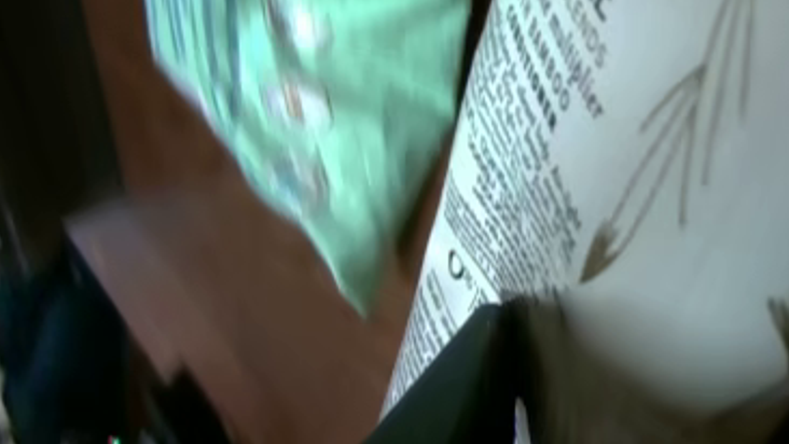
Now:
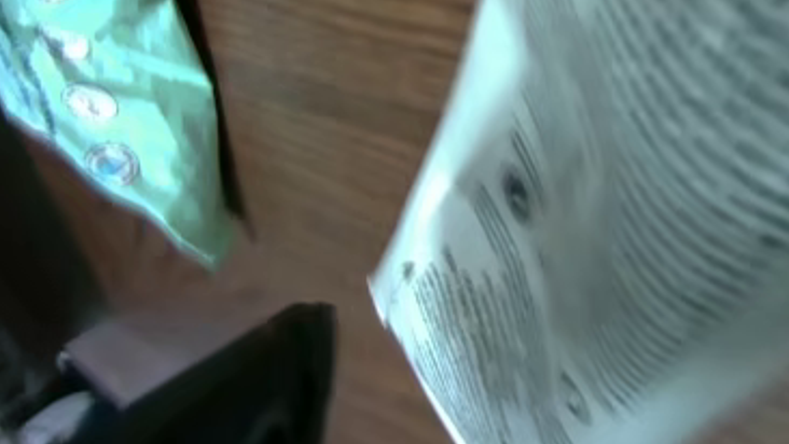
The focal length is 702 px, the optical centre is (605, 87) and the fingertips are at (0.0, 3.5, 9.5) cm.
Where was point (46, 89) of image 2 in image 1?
[244, 70]
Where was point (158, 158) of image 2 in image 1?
[356, 191]
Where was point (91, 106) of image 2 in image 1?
[295, 105]
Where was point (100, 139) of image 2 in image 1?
[291, 151]
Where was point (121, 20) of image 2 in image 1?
[395, 19]
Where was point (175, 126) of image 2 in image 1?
[392, 154]
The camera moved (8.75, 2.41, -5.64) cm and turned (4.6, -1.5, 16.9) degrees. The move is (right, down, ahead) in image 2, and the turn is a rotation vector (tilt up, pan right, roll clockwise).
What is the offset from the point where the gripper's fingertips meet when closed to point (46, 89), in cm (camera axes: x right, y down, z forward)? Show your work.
Match in image 1: (244, 70)
Lens distortion: small
Without the rotation = (244, 70) rotated by (-4.6, 1.5, -16.9) degrees = (283, 228)
Shift in x = 283 - 46 = 237 px
Pixels from centre = 283 - 605 = -322 px
Depth = (focal length * move right - pixels from centre * move ahead) / shift = (702 * 8.75 - (-322) * (-5.64)) / 237 = (6142.5 - 1816.08) / 237 = 4326.42 / 237 = 18.3 cm
Right of the camera ≈ -14.8 cm
Down from the camera ≈ 0.0 cm
From the fingertips = (right, down, depth) - fingertips = (-14.8, 0.0, 18.3) - (0.0, 3.5, 9.5) = (-14.8, -3.5, 8.8) cm
Between the fingers? no
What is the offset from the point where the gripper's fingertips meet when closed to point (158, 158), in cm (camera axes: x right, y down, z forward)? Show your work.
Match in image 1: (356, 191)
Lens distortion: small
Without the rotation = (356, 191) rotated by (-4.6, 1.5, -16.9) degrees = (421, 314)
Shift in x = 421 - 158 = 263 px
Pixels from centre = 421 - 605 = -184 px
Depth = (focal length * move right - pixels from centre * move ahead) / shift = (702 * 8.75 - (-184) * (-5.64)) / 263 = (6142.5 - 1037.76) / 263 = 5104.74 / 263 = 19.4 cm
Right of the camera ≈ -12.5 cm
Down from the camera ≈ 2.0 cm
From the fingertips = (right, down, depth) - fingertips = (-12.5, 2.0, 19.4) - (0.0, 3.5, 9.5) = (-12.5, -1.5, 9.9) cm
Between the fingers? no
